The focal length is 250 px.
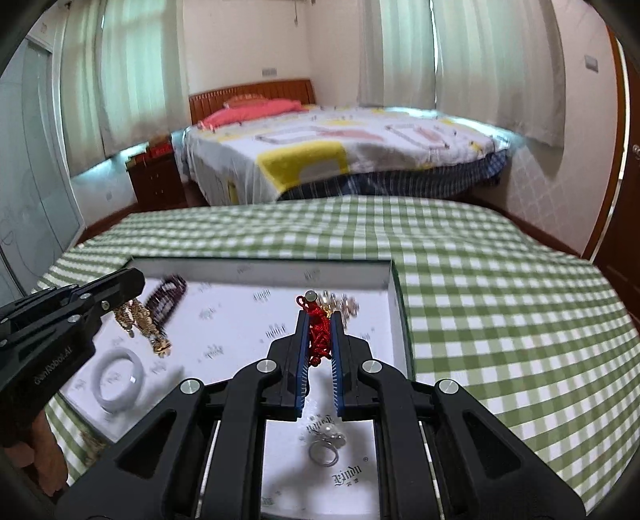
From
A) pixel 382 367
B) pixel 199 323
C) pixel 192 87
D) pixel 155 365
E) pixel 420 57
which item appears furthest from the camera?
pixel 192 87

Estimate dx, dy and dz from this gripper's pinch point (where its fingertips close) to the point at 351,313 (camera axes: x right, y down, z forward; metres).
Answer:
(0.027, 0.013, 0.089)

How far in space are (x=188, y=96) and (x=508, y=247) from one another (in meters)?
2.638

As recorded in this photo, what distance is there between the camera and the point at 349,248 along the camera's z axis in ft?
0.971

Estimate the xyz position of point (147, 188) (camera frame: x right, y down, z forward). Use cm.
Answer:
(-150.8, -60.7, 170.2)

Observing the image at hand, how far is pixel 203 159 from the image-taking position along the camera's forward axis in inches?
40.96

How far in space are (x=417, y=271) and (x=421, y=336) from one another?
85 mm

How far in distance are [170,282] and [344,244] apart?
0.218 metres

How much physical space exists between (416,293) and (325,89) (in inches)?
108.62

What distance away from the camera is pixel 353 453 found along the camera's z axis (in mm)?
122

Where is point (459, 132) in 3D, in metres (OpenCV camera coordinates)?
(0.713, -0.642, 0.997)

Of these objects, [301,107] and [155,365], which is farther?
[301,107]

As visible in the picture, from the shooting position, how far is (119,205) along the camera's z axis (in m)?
1.840

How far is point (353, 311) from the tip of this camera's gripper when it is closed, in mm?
94

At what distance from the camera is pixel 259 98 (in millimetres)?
1878

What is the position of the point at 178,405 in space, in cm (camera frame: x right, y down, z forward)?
(-3.9, 4.1, 5.1)

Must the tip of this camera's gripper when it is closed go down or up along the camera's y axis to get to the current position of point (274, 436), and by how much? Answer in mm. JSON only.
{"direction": "down", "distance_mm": 86}

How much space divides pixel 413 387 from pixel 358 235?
263 millimetres

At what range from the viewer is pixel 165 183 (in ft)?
5.850

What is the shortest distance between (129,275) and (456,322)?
26.7 centimetres

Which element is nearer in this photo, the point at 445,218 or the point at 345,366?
the point at 345,366

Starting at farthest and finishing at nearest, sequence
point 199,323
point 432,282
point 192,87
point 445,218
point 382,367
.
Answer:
1. point 192,87
2. point 445,218
3. point 432,282
4. point 199,323
5. point 382,367

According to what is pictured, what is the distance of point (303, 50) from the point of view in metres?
2.126

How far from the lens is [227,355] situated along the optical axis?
0.624 feet

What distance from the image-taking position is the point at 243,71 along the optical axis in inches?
77.51

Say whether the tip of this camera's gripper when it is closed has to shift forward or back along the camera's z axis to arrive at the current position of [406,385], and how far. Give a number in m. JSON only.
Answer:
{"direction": "back", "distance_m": 0.066}

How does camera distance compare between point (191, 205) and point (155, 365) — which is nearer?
point (155, 365)
